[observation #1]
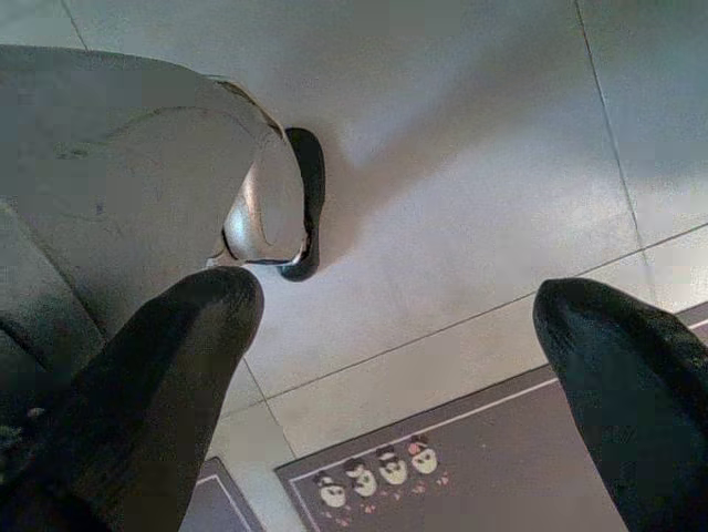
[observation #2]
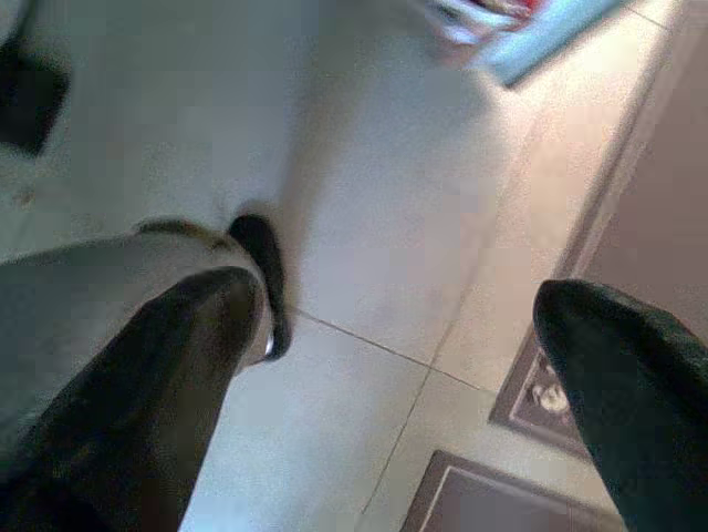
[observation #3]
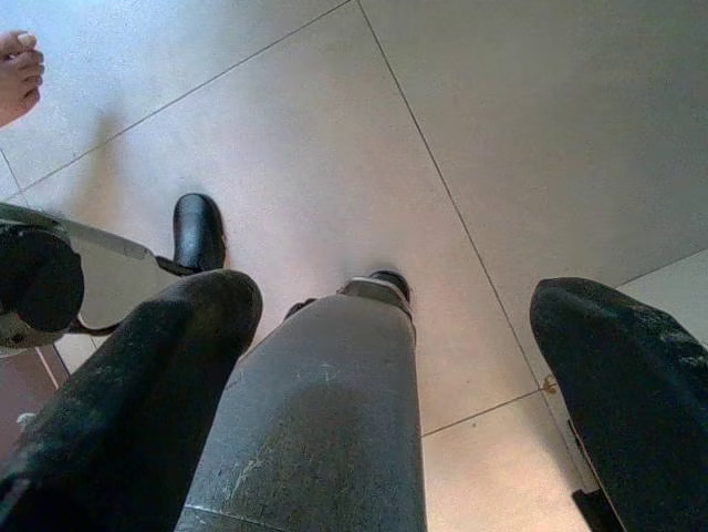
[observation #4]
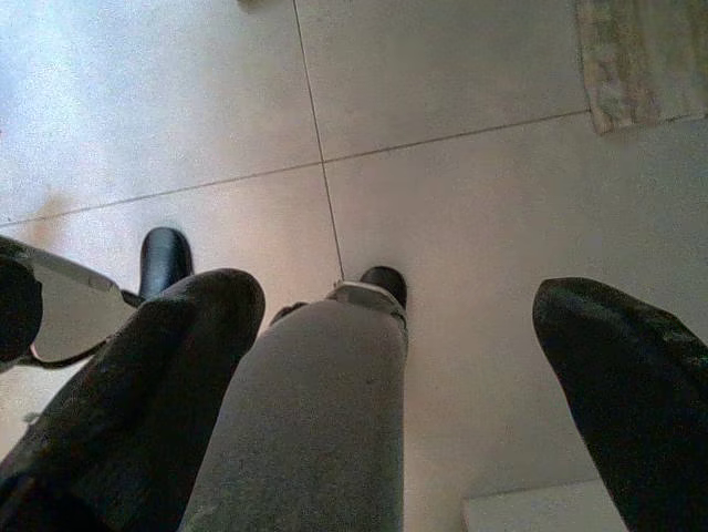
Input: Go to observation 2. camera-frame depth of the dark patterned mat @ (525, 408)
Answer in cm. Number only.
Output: 62.7
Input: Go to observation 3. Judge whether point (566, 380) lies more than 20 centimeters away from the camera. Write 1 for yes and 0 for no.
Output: 0
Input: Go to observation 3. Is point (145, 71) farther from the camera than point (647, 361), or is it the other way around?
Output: point (145, 71)
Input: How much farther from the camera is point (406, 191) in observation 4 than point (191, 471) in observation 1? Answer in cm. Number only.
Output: 51.5
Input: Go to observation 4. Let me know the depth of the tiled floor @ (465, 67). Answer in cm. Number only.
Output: 57.0
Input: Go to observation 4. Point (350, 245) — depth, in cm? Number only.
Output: 60.4
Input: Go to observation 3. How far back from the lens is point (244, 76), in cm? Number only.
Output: 61.0
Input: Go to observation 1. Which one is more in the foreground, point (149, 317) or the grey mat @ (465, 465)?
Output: point (149, 317)
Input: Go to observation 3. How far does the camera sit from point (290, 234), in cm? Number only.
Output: 63.8
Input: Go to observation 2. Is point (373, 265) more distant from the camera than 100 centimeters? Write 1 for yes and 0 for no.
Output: 0
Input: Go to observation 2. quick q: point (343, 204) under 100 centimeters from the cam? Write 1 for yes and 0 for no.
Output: 1
